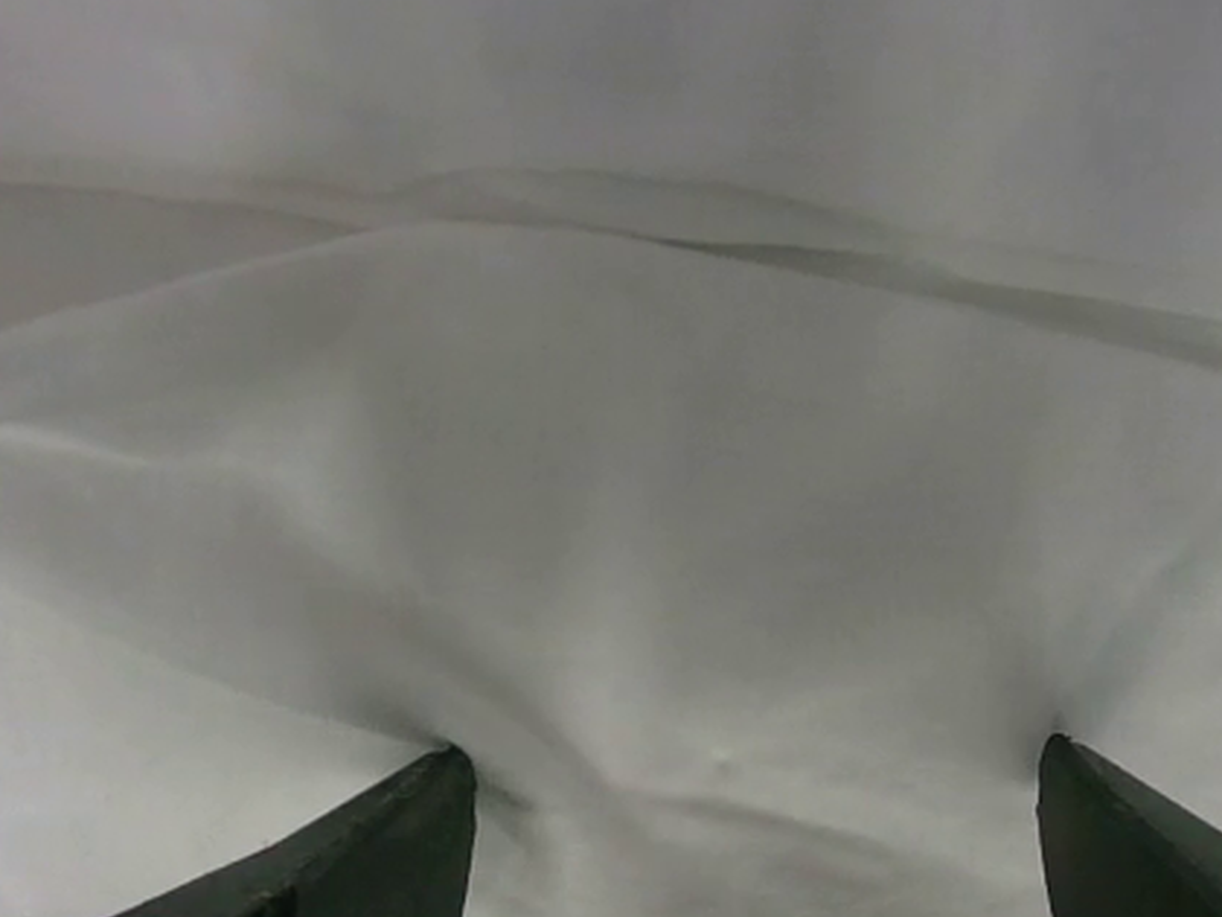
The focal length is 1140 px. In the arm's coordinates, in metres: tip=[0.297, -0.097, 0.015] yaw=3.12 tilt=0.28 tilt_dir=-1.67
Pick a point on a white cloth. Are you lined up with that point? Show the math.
White cloth: at (1118, 339)
Where the gripper would land: (750, 743)
Gap right in the image ≈ 0.039 m
Gap up in the image ≈ 0.057 m
Image right, in the arm's axes = (cos(yaw), sin(yaw)) = (cos(3.12), sin(3.12)) = (-1.000, 0.022)
Image up, in the arm's axes = (-sin(yaw), cos(yaw)) = (-0.022, -1.000)
Move = gap right · image right + gap up · image up = 0.039 · (-1.000, 0.022) + 0.057 · (-0.022, -1.000) = (-0.040, -0.056) m
Target = tip + move = (0.297, -0.097) + (-0.040, -0.056) = (0.257, -0.153) m
Length of the move = √((-0.040)² + (-0.056)²) = 0.069 m
Lined up (within 0.02 m)? 0.069 ≥ 0.02, so no
